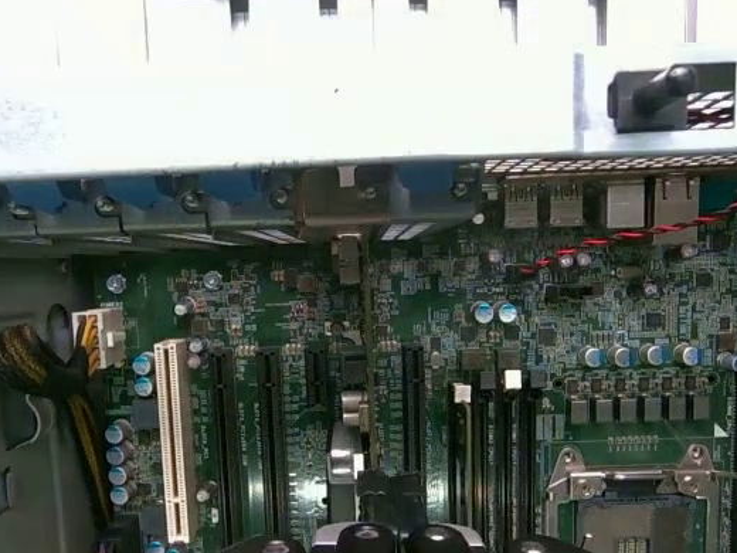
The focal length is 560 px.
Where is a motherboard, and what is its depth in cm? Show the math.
Location: (557, 399)
Edges: (106, 381), (734, 405)
Size in pixels = sqrt((734 - 106)^2 + (405 - 381)^2) = 628 px
True size ≈ 27.2 cm
Depth = focal length * true size / size in pixels = 560 * 27.2 / 628 = 24.3 cm
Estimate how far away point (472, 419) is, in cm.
23.5
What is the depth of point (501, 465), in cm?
24.1
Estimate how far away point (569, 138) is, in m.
0.085
